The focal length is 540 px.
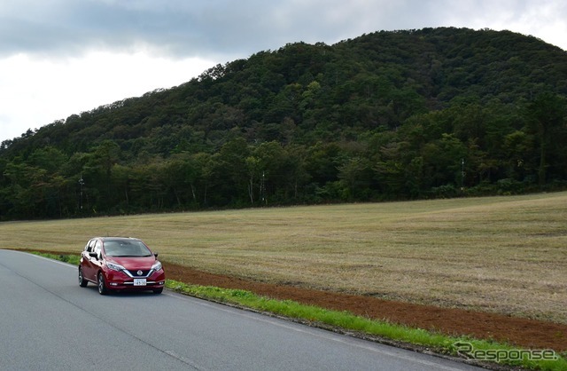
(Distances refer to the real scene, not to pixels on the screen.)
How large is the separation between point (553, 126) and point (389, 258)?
63.1 m

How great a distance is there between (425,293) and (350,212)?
4555 centimetres

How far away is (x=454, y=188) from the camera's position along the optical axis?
76.8 meters

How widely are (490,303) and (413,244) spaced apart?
15.6m

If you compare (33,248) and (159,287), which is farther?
(33,248)

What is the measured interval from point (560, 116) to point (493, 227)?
175 ft

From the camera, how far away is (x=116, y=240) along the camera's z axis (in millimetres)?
17500

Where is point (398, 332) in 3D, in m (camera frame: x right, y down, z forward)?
(2.06, 2.64, 9.67)

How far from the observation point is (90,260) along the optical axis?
17.1 meters

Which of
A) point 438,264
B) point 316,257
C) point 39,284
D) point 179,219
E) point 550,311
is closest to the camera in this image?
point 550,311

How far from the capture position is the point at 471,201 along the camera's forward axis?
6219 cm

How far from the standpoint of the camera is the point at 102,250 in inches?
656

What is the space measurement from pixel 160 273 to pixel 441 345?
9.33 metres

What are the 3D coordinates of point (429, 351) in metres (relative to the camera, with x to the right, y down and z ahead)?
(2.32, 2.63, 8.55)

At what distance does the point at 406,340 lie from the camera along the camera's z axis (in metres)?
9.23

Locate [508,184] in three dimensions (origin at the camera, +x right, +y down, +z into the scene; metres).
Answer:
(29.84, -0.18, 71.44)

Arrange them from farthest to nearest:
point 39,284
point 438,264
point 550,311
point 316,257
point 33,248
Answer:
point 33,248 → point 316,257 → point 438,264 → point 39,284 → point 550,311

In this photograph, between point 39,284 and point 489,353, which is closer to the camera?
point 489,353

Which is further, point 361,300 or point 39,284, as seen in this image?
point 39,284

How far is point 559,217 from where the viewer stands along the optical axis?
103 feet

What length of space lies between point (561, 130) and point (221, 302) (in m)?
75.6

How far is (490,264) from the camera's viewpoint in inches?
844

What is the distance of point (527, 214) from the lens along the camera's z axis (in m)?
34.7
